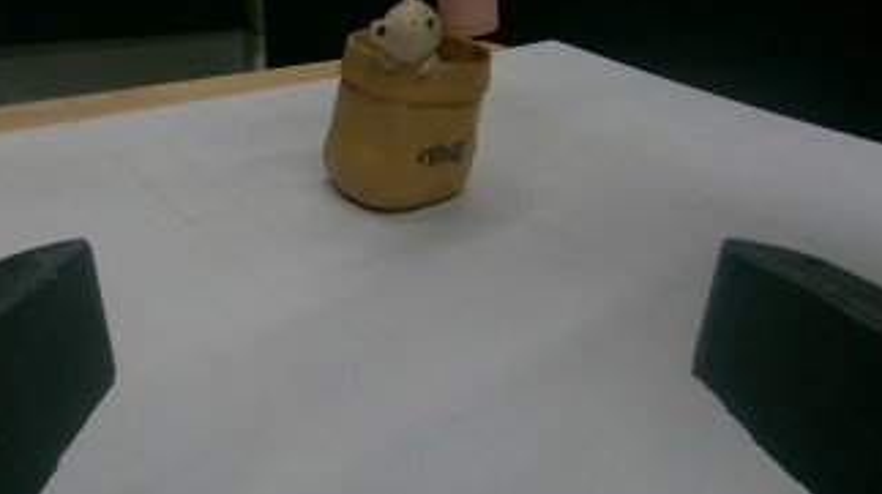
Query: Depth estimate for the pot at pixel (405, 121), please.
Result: about 289 millimeters
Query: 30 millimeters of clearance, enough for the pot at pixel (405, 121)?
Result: no
